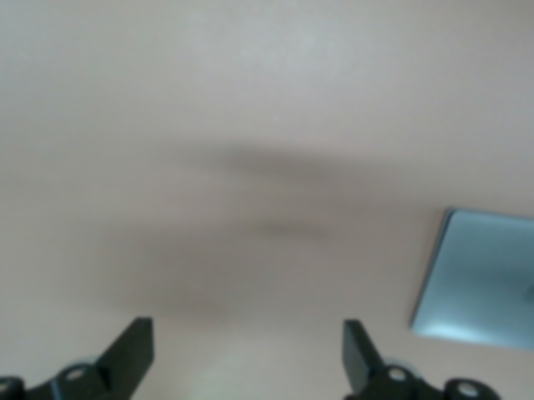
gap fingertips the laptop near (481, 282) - 446 millimetres.
